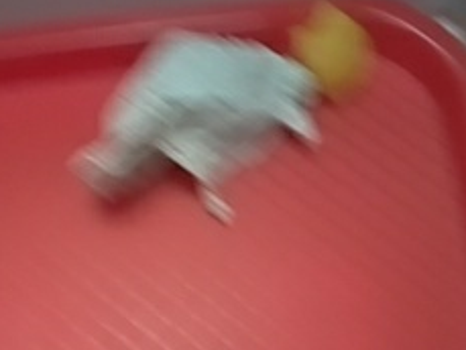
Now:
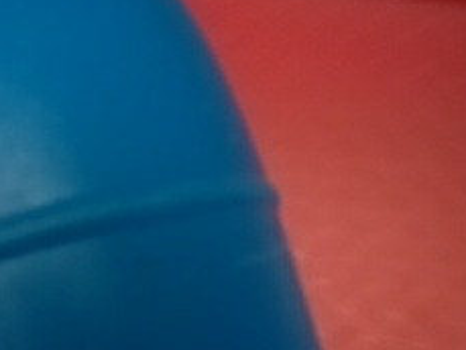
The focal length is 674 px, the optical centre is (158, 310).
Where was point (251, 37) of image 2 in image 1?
out of view
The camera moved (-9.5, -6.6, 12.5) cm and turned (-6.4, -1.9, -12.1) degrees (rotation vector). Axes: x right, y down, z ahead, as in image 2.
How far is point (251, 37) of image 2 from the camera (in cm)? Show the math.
Match in image 1: out of view, so can't triangulate
Depth by eye ≈ 16.0 cm
